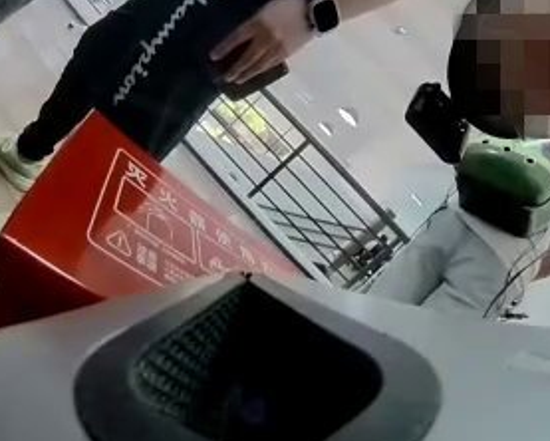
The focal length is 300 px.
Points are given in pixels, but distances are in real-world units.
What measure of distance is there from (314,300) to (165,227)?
0.584 feet

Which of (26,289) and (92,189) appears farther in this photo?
(92,189)

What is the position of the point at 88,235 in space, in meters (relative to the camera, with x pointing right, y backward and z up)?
(-0.108, -0.161, -0.014)

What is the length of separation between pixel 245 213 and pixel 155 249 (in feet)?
8.86

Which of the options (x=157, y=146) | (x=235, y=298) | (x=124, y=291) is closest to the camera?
(x=235, y=298)

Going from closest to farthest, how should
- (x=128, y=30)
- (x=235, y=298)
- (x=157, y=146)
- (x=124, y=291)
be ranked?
(x=235, y=298) → (x=124, y=291) → (x=128, y=30) → (x=157, y=146)

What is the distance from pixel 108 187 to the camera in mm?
201

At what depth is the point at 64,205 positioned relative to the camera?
0.508ft

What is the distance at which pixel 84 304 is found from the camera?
144 mm

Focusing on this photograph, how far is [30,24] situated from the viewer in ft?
4.46

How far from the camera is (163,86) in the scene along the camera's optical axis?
41.3cm

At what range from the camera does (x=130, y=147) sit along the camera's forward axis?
26.7 cm

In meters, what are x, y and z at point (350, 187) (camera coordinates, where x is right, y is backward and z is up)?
(0.804, -3.192, 0.327)

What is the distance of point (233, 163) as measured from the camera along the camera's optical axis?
3.08 metres

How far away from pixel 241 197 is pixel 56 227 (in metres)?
2.84

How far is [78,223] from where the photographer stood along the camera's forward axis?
0.518ft

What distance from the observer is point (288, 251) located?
3083 mm

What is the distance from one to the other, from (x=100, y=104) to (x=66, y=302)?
0.41 m

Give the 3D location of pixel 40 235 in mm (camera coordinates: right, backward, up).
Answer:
(-117, -130, -14)

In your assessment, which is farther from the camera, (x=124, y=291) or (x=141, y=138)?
(x=141, y=138)

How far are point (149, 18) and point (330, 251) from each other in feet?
10.64

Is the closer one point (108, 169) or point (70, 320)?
point (70, 320)

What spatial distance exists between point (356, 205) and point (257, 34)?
305.1cm
